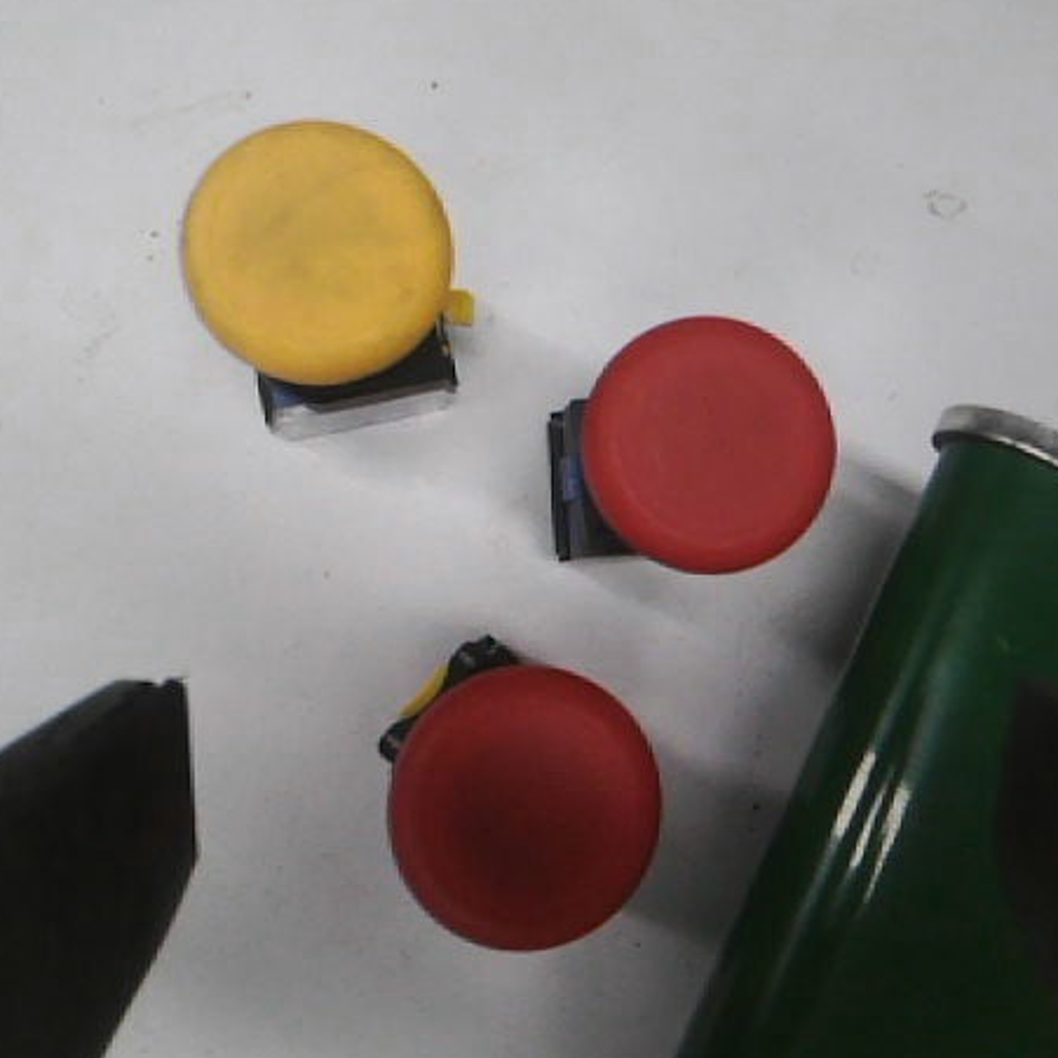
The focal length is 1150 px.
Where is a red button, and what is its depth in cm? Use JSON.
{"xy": [709, 442], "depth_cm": 17.4}
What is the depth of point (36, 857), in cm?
7.6
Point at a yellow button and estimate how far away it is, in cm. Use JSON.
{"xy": [317, 235], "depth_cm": 16.7}
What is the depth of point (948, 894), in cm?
17.6
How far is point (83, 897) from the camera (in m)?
0.082
